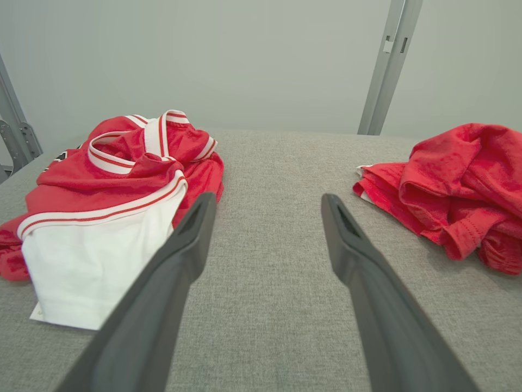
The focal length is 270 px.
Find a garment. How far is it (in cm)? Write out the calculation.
Pixel: (120, 187)
Opposite edges: (34, 287), (189, 123)
Apparent size = sqrt((189 - 34)^2 + (287 - 123)^2) = 226 px
Physical size: about 21.9 cm
Depth = focal length * physical size / apparent size = 270 * 21.9 / 226 = 26.2 cm
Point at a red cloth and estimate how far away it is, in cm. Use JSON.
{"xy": [483, 192], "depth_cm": 21.2}
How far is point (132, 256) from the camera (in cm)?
19.2
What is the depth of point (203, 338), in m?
0.175
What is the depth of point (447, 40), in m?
0.644
